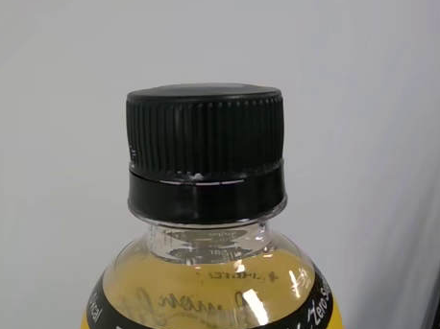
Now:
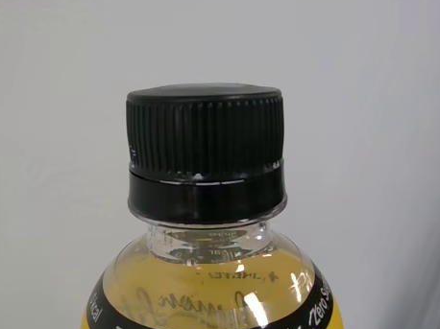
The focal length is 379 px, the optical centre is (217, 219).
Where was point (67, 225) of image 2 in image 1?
[111, 216]
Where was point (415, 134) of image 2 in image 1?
[376, 132]
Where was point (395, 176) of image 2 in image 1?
[359, 168]
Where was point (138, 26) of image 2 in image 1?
[152, 85]
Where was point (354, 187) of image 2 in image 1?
[320, 179]
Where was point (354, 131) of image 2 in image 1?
[318, 135]
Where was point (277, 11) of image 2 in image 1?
[248, 57]
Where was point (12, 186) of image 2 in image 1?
[79, 192]
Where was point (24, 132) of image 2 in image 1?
[86, 159]
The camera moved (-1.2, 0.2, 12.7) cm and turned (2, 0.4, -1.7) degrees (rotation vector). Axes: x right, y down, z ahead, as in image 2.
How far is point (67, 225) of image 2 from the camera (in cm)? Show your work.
In image 1: (111, 216)
Lens distortion: small
Corrected for the turn = (111, 216) rotated by (-2, -0.4, 1.7) degrees = (108, 226)
Shift in x = 108 - 67 = 41 px
Pixels from centre = 108 - 217 = -109 px
Depth = (focal length * move right - pixels from centre * move ahead) / shift = (379 * (-1.2) - (-109) * 12.7) / 41 = (-454.8 - (-1384.3)) / 41 = 929.5 / 41 = 22.7 cm
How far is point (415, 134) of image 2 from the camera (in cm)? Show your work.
In image 1: (376, 132)
Lens distortion: small
Corrected for the turn = (376, 132) rotated by (-2, -0.4, 1.7) degrees = (374, 151)
Shift in x = 374 - 415 = -41 px
Pixels from centre = 374 - 217 = 157 px
Depth = (focal length * move right - pixels from centre * move ahead) / shift = (379 * (-1.2) - 157 * 12.7) / (-41) = (-454.8 - 1993.9) / (-41) = -2448.7 / (-41) = 59.7 cm
